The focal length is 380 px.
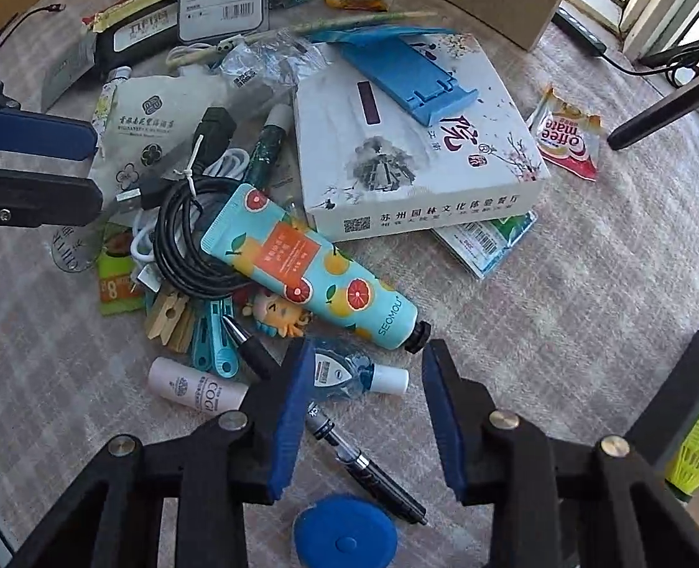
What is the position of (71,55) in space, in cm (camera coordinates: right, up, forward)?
(-25.0, 19.1, 22.4)

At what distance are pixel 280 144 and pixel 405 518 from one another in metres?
0.208

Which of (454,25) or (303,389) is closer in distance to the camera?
(303,389)

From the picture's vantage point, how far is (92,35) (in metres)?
0.226

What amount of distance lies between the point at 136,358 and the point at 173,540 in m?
0.107

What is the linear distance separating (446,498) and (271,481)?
5.47 inches

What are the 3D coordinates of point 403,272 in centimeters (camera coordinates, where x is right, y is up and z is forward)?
(2.8, 0.6, 20.0)

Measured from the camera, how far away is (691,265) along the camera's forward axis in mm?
201

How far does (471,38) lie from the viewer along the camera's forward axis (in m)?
0.198

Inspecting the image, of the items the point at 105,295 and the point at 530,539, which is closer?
the point at 530,539

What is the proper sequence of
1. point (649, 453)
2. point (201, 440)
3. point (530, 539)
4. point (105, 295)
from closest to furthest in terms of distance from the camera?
point (530, 539) < point (201, 440) < point (649, 453) < point (105, 295)

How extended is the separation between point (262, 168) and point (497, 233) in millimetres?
132

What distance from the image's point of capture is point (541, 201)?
0.686 ft

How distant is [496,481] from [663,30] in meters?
0.390

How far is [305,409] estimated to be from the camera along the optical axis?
103 millimetres

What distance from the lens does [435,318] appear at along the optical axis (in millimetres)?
194

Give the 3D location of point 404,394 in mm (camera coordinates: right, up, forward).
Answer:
(27, -56, 186)

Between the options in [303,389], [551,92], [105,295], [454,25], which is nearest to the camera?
[303,389]

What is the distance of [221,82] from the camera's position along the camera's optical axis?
18.8 cm

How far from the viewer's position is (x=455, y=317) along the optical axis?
0.194m

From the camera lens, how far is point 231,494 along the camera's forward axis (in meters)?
0.064

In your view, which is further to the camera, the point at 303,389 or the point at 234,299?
the point at 234,299

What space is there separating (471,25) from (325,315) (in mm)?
260
